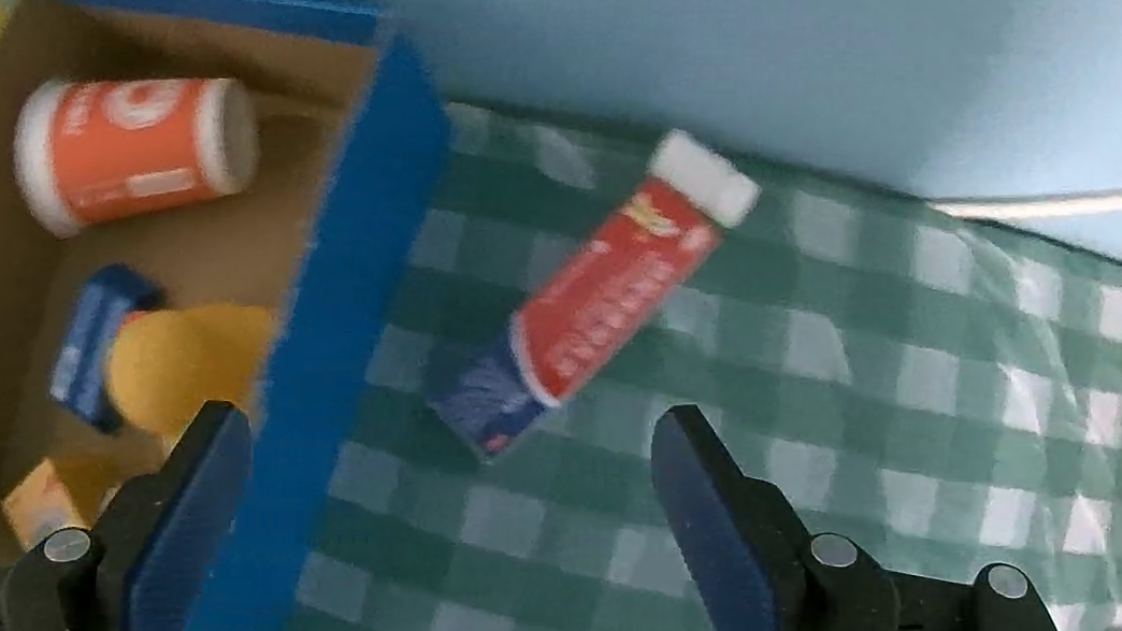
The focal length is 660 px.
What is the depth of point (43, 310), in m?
0.313
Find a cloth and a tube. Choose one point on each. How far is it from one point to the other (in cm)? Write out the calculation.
Cloth: pixel (800, 431), depth ≈ 26.0 cm
Tube: pixel (606, 302), depth ≈ 26.7 cm
Offset in the image plane ≈ 10.8 cm
Depth offset = 26.7 - 26.0 = 0.7 cm
Total distance = sqrt(offset in the image plane^2 + depth offset^2) = sqrt(10.8^2 + 0.7^2) = 10.8 cm
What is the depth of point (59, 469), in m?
0.260
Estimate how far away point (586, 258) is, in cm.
27.0
